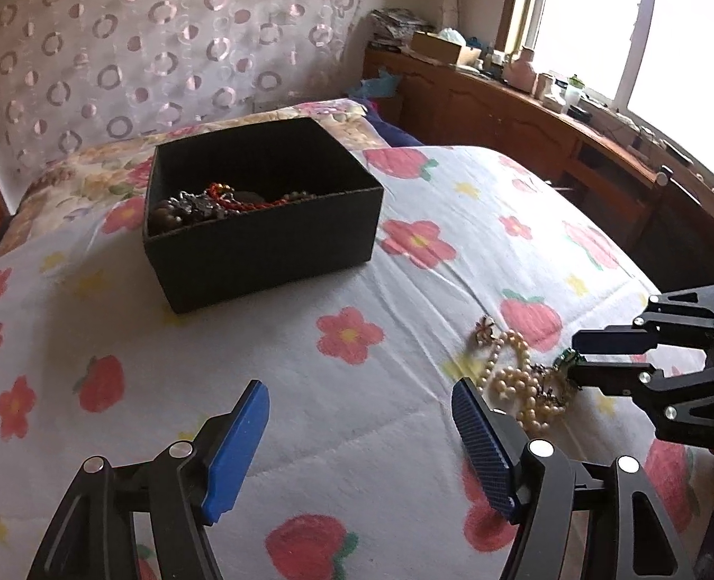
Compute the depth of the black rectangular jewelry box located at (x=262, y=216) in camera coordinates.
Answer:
14.8 cm
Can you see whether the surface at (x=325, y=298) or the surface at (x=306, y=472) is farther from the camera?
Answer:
the surface at (x=325, y=298)
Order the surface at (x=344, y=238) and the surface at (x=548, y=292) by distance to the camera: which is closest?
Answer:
the surface at (x=344, y=238)
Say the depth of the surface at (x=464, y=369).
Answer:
16.5 cm
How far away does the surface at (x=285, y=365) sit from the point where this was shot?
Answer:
15.6 cm
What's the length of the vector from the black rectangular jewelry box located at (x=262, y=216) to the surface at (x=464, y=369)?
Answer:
13.0 cm
